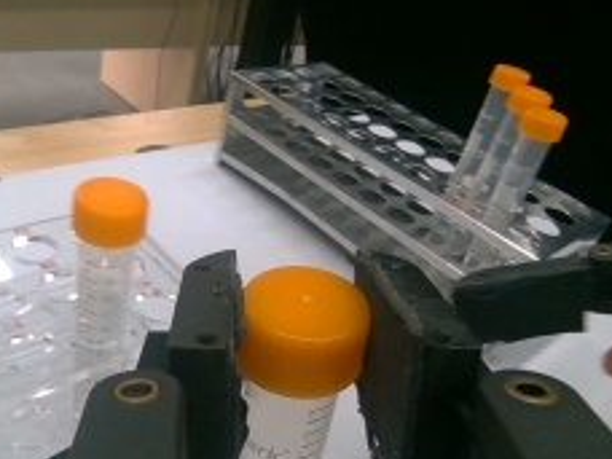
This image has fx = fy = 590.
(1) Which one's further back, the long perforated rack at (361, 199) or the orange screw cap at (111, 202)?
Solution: The long perforated rack is deeper.
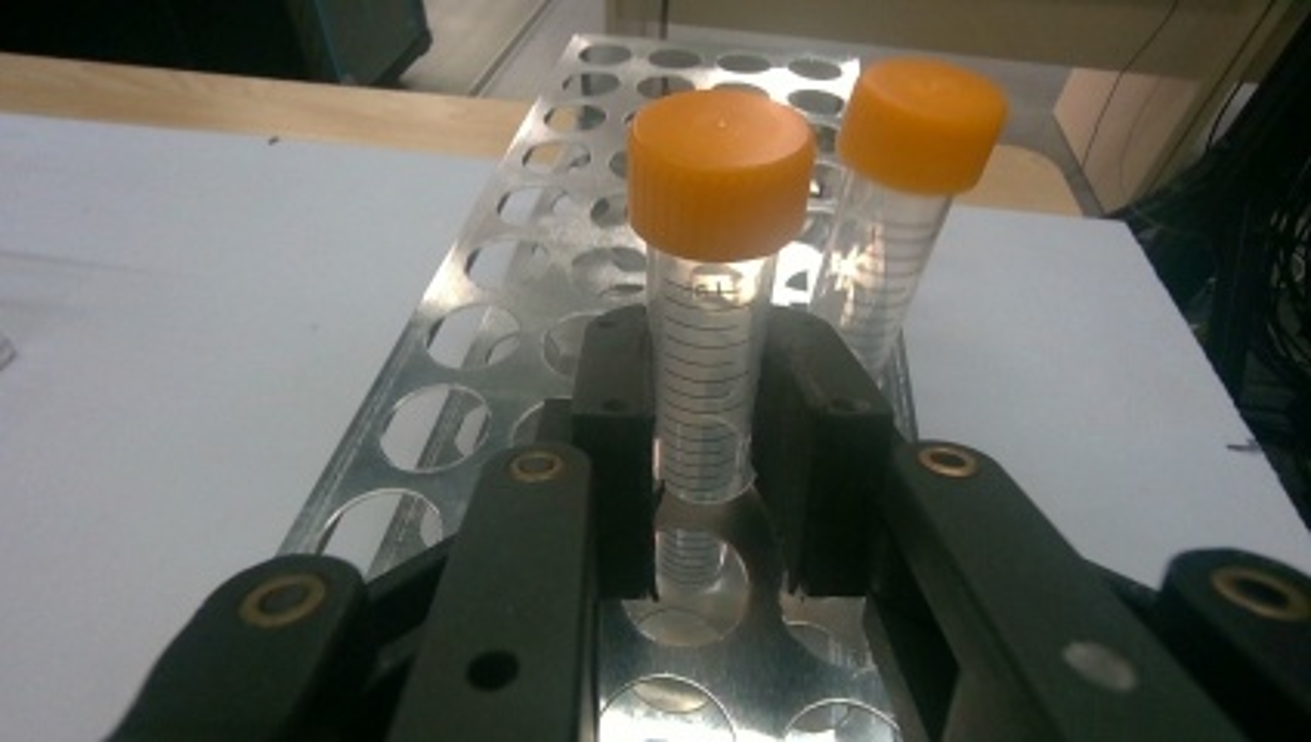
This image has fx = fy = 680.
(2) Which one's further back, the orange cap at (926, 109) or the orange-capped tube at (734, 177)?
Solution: The orange cap is deeper.
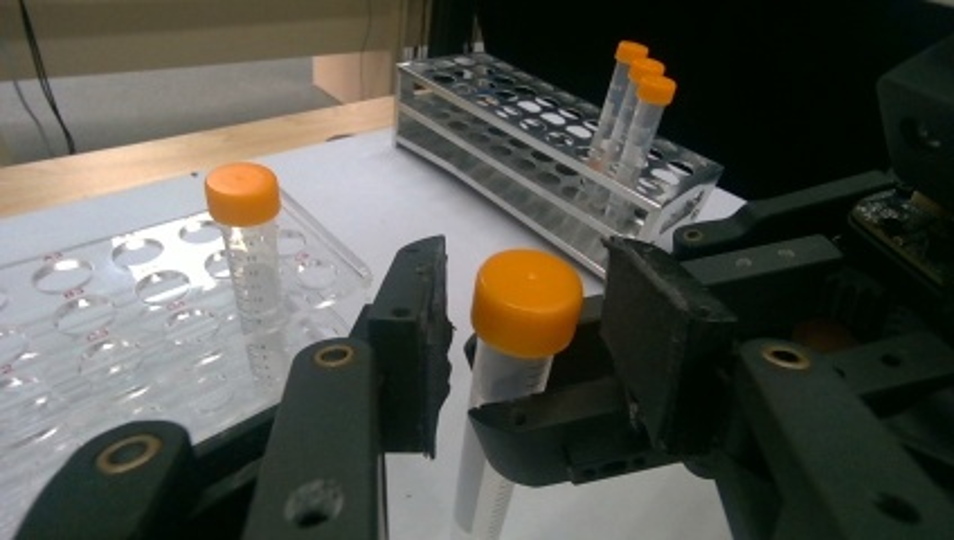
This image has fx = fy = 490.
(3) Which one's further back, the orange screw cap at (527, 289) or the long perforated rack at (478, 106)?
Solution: The long perforated rack is deeper.
